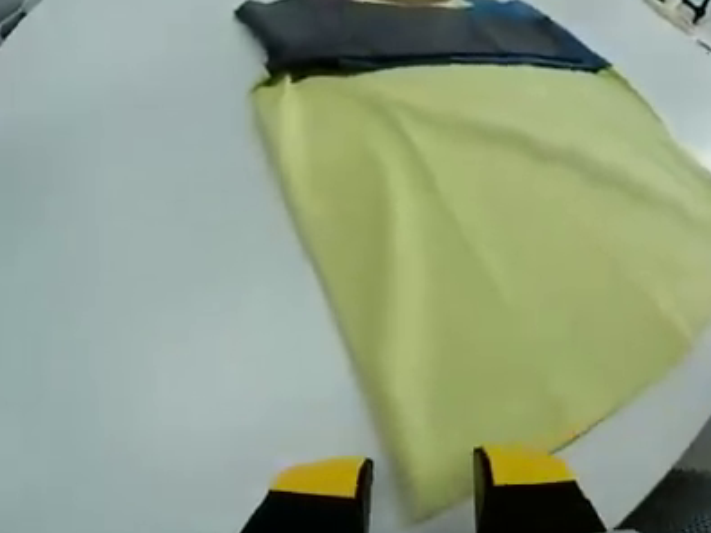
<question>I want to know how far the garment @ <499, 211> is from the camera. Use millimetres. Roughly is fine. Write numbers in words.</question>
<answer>One hundred seventy-seven millimetres</answer>
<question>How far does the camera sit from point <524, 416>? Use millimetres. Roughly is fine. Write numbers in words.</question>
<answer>One hundred twenty-seven millimetres</answer>
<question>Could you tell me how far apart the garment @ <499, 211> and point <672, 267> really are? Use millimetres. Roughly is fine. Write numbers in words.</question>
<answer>One hundred twenty-one millimetres</answer>
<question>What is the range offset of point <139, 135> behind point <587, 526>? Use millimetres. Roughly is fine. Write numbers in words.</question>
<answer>One hundred thirty-nine millimetres</answer>
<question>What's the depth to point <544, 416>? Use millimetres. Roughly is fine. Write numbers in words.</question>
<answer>One hundred twenty-seven millimetres</answer>
